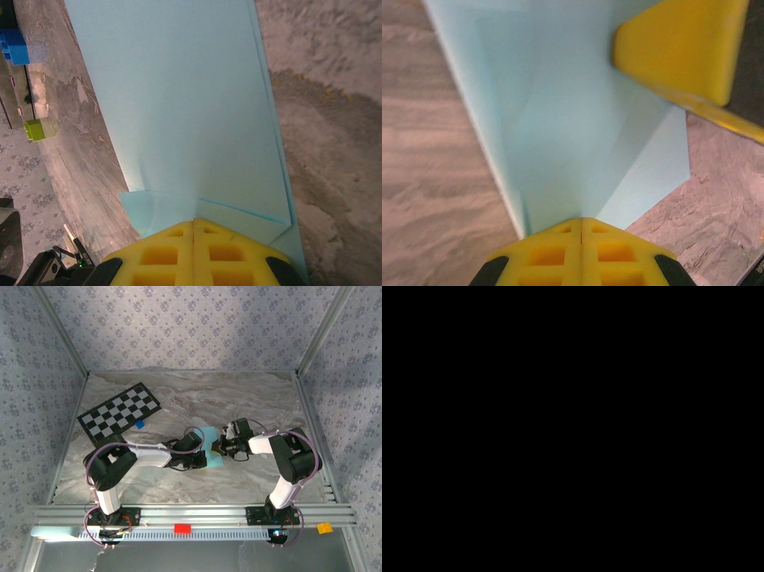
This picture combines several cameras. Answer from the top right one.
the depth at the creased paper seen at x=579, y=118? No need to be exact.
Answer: 83 mm
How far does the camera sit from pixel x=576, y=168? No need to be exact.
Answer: 88 mm
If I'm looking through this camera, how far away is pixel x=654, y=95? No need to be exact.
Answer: 104 mm
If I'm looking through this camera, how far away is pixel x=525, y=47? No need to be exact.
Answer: 67 mm
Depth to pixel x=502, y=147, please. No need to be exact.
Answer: 70 mm
